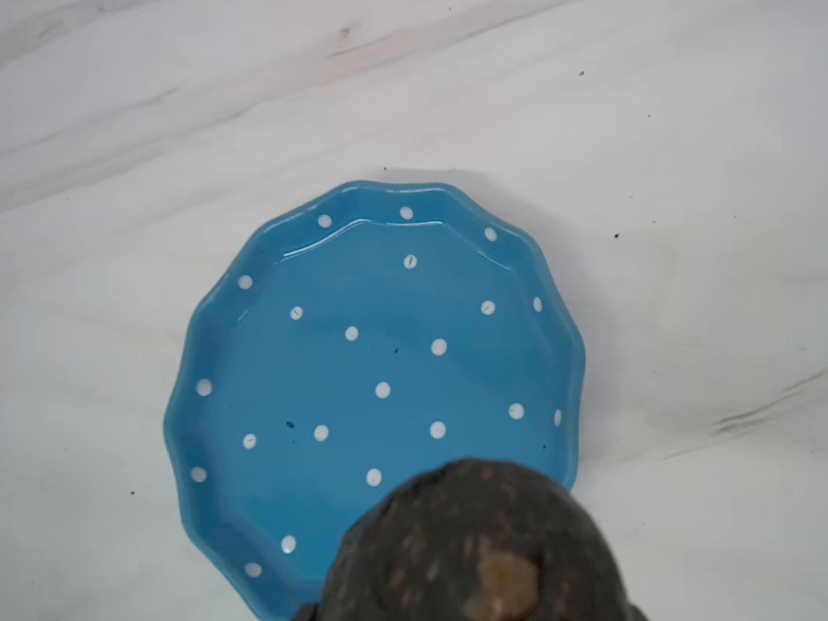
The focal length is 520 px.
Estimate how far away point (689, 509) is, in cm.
22.0
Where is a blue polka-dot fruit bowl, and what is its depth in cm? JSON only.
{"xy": [384, 343], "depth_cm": 25.3}
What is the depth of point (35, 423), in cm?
29.2
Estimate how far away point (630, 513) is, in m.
0.224
